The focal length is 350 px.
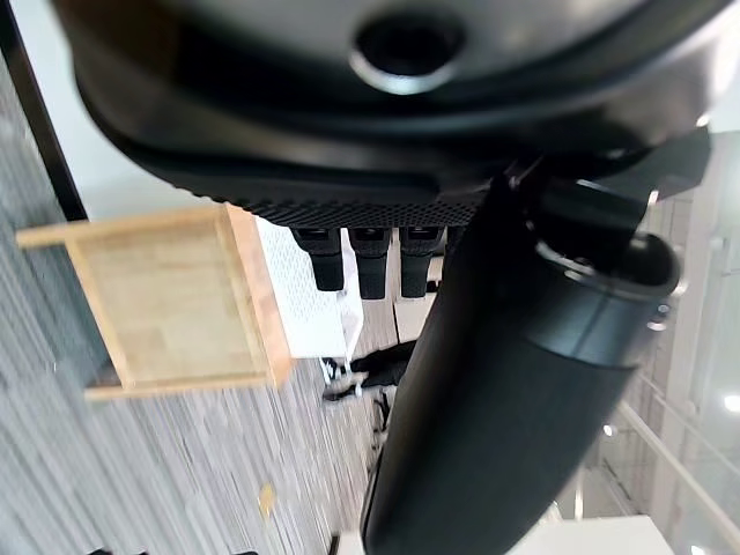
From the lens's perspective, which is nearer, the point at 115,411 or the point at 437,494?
the point at 437,494

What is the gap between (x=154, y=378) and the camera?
78.8 centimetres

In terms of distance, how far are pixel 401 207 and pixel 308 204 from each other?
2.1cm

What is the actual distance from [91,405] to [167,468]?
0.302m

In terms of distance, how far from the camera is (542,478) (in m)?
0.065

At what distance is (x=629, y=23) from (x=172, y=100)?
0.063m

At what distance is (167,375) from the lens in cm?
78.2

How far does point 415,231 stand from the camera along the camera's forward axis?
0.393 ft

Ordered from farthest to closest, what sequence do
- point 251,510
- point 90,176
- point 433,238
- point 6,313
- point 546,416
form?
point 251,510, point 90,176, point 6,313, point 433,238, point 546,416

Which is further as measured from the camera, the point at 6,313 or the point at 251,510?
the point at 251,510

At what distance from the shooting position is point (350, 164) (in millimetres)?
62

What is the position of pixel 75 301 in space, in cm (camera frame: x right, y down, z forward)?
(-66.6, 2.1, 74.9)

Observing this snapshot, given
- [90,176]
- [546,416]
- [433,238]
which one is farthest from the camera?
[90,176]

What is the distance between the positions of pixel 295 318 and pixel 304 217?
0.738 metres

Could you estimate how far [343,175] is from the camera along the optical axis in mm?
64

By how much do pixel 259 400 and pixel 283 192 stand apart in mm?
1542

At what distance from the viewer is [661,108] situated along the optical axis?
4.8 centimetres

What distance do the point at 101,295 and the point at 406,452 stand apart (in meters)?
0.866

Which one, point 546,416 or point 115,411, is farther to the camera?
point 115,411

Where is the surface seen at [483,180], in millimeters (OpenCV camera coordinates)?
(18, -20, 64)

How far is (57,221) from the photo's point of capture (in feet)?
2.365

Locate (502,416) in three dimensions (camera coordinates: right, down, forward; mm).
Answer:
(20, 22, 61)

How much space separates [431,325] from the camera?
72 millimetres
